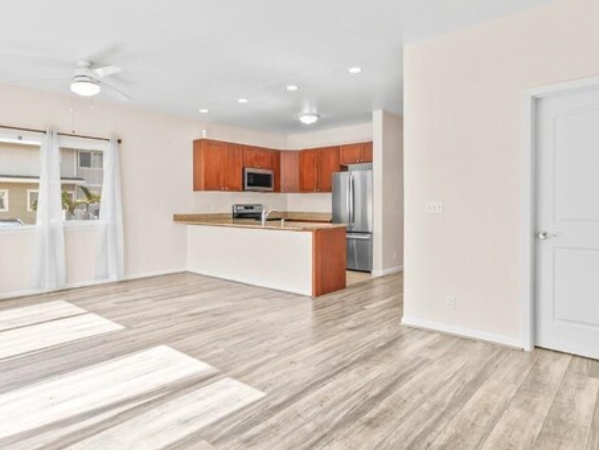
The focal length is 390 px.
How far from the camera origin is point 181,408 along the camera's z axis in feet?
7.60

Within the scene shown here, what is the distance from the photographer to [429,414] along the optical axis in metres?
2.33

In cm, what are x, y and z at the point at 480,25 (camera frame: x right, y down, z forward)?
(154, -171, 340)

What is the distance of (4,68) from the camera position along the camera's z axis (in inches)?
161

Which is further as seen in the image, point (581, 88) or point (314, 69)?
point (314, 69)

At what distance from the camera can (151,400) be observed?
7.87ft

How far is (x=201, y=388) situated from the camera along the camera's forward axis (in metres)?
2.56

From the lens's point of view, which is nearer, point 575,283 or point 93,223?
point 575,283

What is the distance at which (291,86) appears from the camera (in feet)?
16.5

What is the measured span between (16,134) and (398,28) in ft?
15.7

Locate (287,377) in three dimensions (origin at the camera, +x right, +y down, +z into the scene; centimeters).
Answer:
(-9, 106, 276)

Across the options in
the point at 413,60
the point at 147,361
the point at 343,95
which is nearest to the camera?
the point at 147,361

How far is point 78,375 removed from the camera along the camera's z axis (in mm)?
2730

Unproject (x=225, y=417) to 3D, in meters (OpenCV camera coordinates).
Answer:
(-0.43, 1.09, 2.23)

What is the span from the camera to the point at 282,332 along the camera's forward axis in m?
3.71

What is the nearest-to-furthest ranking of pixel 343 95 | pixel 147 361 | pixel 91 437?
pixel 91 437 → pixel 147 361 → pixel 343 95

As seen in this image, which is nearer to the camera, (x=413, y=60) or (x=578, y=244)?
(x=578, y=244)

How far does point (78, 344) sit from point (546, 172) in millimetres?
4183

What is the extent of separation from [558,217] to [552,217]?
0.04 m

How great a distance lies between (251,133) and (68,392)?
6.24 meters

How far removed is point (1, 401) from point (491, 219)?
3.83 m

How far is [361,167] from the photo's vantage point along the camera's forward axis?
23.8 ft

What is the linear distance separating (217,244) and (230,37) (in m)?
3.63
